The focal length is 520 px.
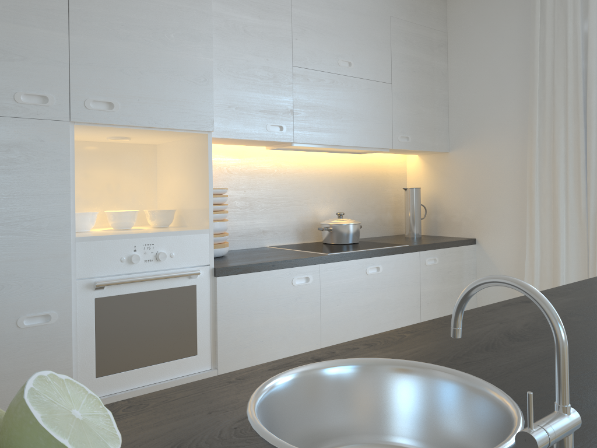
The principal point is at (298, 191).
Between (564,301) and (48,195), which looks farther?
(48,195)

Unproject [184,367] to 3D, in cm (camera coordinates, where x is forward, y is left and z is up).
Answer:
(219, 48, -75)

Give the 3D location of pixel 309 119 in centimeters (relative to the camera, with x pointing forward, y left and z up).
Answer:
(287, -6, 40)

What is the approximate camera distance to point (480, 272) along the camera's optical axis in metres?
3.49

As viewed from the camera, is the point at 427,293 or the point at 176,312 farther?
the point at 427,293

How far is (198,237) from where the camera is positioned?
7.35ft

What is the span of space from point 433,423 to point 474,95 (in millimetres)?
2967

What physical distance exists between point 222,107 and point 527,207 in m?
1.95

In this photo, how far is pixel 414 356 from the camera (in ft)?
3.27

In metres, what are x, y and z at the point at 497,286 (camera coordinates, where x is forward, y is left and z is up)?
(3.39, -1.31, -0.63)

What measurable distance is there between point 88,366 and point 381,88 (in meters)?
2.26

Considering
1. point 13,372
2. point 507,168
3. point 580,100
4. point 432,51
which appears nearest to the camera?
point 13,372

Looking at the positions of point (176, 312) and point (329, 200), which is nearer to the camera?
point (176, 312)

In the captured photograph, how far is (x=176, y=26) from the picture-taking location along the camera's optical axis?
7.12ft

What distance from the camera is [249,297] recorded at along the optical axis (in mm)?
2374

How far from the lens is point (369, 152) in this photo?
342 centimetres

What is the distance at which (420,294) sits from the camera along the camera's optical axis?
3138 millimetres

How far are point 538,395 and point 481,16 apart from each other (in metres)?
3.17

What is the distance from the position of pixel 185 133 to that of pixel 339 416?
1.57m

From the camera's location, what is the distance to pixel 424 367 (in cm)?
94

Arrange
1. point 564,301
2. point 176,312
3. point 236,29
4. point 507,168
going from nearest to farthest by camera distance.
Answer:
1. point 564,301
2. point 176,312
3. point 236,29
4. point 507,168

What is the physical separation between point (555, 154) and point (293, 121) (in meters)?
1.54

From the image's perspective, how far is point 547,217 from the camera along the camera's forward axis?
3.06 m
